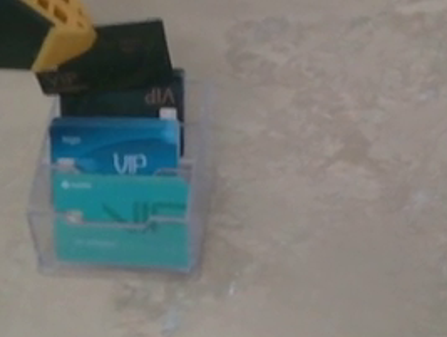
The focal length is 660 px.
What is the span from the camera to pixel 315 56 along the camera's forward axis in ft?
1.769

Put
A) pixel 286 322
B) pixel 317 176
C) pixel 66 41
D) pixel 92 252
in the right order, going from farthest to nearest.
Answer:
pixel 317 176 > pixel 92 252 > pixel 286 322 > pixel 66 41

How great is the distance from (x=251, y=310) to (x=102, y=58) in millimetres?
180

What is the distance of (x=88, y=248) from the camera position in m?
0.426

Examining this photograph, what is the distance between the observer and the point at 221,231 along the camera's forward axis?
444mm

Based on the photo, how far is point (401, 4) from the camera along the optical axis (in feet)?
1.868

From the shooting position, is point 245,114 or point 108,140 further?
point 245,114

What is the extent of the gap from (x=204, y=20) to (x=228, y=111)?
0.112 metres

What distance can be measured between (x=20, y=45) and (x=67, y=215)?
114 mm

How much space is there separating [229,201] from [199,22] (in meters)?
0.195

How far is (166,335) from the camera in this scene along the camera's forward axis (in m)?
0.403

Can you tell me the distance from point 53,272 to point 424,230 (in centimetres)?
24.6

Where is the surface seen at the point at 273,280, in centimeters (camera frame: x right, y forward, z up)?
(3.2, 41.8, -7.1)

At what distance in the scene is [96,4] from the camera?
2.000 ft

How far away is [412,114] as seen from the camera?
49.0 centimetres

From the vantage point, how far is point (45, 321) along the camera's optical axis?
16.42 inches

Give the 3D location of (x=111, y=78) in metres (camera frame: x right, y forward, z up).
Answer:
(-0.071, 0.425, 0.058)

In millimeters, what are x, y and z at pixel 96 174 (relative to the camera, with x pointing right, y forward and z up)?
(-80, 419, -4)

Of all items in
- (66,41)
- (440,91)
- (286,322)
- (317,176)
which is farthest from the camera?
(440,91)

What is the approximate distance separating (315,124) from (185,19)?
16.9cm

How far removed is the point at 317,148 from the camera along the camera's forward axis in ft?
1.575

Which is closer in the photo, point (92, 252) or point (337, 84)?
point (92, 252)
